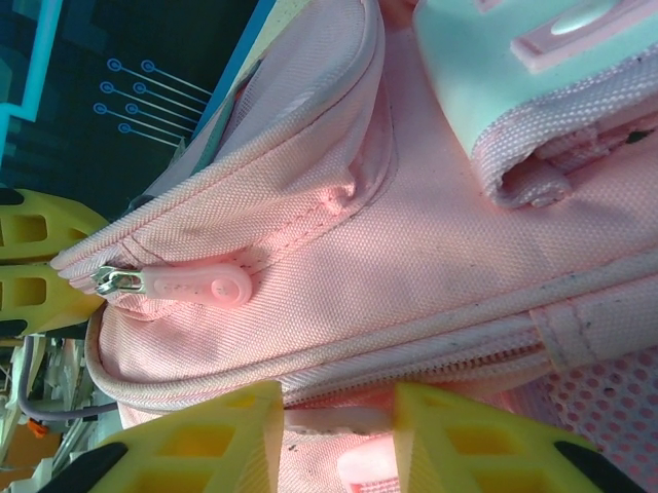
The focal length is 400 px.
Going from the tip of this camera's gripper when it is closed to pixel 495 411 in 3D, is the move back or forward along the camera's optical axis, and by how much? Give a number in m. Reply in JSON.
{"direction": "back", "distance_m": 0.020}

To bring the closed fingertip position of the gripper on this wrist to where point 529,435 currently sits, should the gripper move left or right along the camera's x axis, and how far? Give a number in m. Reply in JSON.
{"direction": "right", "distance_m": 0.031}

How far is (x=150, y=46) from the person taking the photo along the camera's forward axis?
21.86 inches

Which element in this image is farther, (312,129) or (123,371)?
(123,371)

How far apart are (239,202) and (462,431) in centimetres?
7.3

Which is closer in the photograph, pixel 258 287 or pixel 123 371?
pixel 258 287

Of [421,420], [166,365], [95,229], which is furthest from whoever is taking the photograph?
[95,229]

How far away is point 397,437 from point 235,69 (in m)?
0.583

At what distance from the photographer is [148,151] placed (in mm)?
671

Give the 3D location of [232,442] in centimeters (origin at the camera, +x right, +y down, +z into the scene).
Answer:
(-1.6, 3.1, 6.5)

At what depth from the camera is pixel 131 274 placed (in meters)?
0.117

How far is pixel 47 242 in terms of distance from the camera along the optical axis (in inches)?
5.91

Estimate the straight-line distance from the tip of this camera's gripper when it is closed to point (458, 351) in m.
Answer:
0.030

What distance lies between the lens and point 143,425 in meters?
0.070

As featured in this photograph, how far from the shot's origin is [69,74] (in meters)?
0.548

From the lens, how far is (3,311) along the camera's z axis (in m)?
0.141

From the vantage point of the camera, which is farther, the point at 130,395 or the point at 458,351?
the point at 130,395

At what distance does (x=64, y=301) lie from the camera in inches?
5.81

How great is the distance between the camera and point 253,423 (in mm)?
70

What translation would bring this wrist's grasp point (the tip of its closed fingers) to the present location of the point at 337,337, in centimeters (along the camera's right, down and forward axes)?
(0.0, -1.4, 0.4)

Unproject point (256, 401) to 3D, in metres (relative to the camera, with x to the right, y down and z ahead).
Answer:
(-0.015, 0.030, 0.079)

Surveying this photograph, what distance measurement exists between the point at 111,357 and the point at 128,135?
59.3 centimetres

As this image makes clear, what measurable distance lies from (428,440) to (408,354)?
1.00 inches

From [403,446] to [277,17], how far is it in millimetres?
510

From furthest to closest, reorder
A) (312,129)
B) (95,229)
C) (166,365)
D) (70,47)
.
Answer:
(70,47), (95,229), (166,365), (312,129)

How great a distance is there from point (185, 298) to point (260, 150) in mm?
53

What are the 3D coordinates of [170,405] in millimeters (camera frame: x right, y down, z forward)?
(-48, 46, 120)
